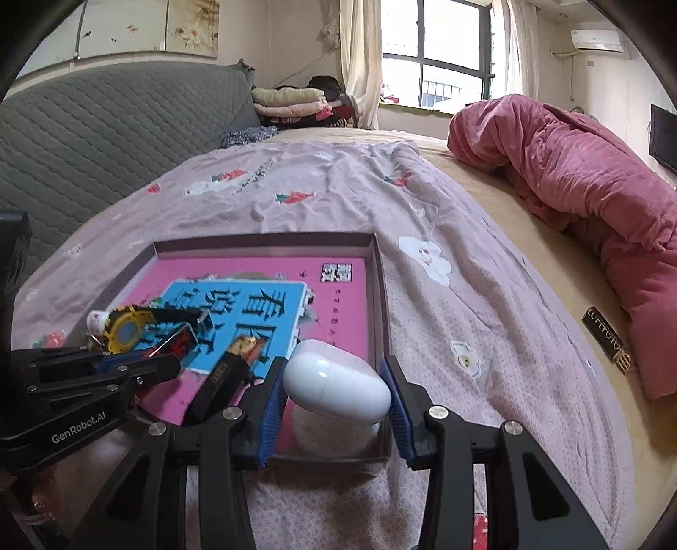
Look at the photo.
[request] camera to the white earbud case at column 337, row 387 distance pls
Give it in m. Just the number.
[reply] 0.091
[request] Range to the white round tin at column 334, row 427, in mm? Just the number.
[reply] 127
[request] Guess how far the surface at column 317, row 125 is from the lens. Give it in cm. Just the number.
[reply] 155.2
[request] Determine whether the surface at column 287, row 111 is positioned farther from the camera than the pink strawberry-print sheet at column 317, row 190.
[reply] yes
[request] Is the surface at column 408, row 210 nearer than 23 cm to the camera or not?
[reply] no
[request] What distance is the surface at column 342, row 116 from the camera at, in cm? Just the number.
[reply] 167.3
